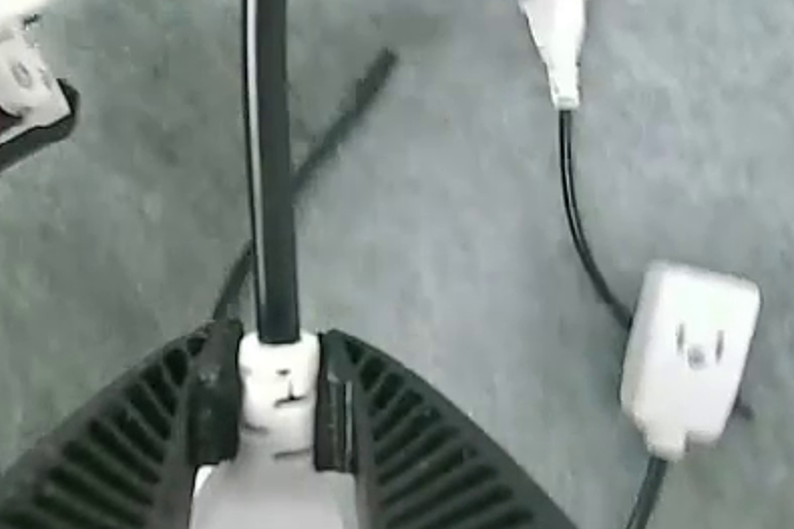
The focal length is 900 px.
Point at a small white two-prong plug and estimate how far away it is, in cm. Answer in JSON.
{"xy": [553, 11], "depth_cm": 29.4}
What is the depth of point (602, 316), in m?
0.30
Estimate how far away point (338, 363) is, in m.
0.12
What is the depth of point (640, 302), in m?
0.29
